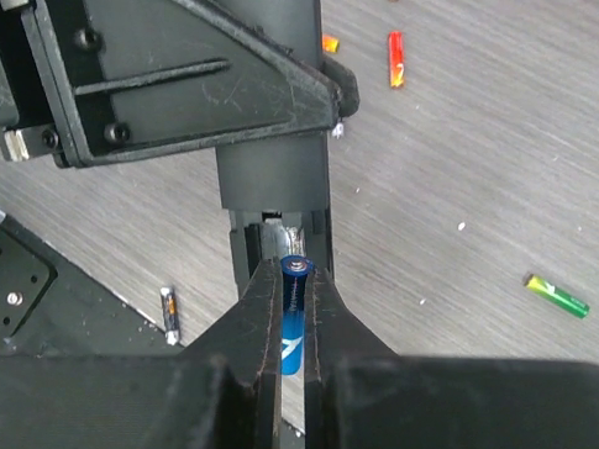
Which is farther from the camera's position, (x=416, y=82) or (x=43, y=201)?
(x=43, y=201)

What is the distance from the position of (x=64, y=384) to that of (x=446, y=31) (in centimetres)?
39.2

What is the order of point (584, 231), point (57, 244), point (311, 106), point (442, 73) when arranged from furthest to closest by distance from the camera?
point (57, 244) > point (442, 73) > point (584, 231) > point (311, 106)

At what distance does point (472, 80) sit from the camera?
0.36 metres

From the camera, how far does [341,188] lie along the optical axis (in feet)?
1.20

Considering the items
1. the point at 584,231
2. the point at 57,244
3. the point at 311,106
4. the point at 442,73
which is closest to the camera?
the point at 311,106

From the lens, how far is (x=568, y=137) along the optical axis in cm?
34.7

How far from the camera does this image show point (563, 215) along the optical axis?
13.45 inches

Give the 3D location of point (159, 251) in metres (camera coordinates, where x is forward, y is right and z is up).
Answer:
(0.383, -0.110, -0.021)

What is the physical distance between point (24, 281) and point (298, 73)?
34.5cm

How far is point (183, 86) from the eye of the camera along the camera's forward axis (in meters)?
0.15

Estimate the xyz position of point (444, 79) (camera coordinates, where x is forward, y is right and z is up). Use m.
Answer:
(0.364, 0.110, 0.110)

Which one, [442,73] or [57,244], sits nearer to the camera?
[442,73]

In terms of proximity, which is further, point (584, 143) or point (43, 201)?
point (43, 201)

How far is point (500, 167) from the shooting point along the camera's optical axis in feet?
1.15

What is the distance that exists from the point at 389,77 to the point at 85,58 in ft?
0.87

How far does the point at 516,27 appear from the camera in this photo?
0.36 m

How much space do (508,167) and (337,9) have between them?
0.18 meters

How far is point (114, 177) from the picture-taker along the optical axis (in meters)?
0.40

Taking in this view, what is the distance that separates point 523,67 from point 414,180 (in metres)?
0.12

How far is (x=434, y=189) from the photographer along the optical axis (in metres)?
0.36

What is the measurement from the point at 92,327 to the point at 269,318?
1.077 feet

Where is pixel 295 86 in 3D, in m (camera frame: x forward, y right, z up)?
(0.140, -0.001, 0.040)
